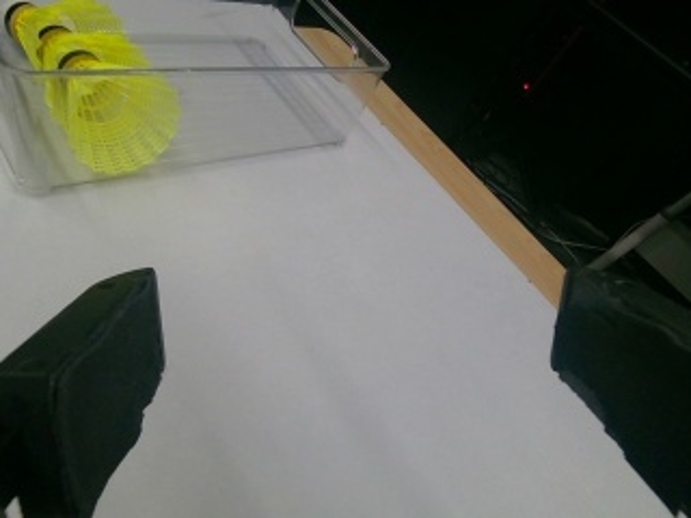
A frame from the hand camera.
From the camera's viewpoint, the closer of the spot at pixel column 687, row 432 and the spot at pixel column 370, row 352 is the spot at pixel column 687, row 432.
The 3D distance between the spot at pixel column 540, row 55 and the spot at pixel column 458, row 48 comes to 21.2 inches.
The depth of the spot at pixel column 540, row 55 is 71.2 inches.
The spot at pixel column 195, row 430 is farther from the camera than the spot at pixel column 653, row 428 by 5.3 inches.
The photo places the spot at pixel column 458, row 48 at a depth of 57.4 inches.
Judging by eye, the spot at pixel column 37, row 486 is 2.3 inches from the camera.
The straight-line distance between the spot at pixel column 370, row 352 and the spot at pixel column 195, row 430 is 4.4 inches.
